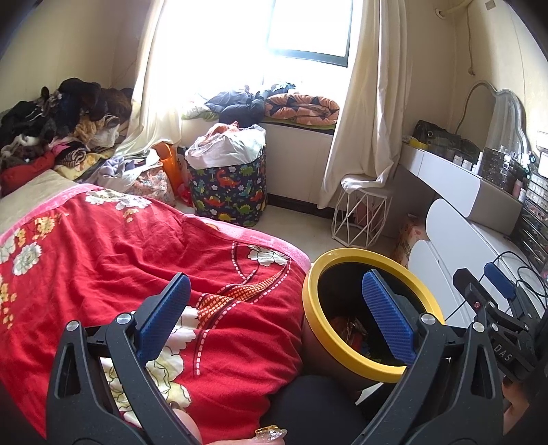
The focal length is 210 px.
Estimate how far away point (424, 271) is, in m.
0.657
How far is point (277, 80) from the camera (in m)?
1.480
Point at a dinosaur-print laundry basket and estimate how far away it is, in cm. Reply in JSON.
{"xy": [231, 193], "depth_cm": 123.0}
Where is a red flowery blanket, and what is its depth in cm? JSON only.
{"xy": [223, 362], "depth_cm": 19.8}
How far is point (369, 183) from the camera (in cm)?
110.5
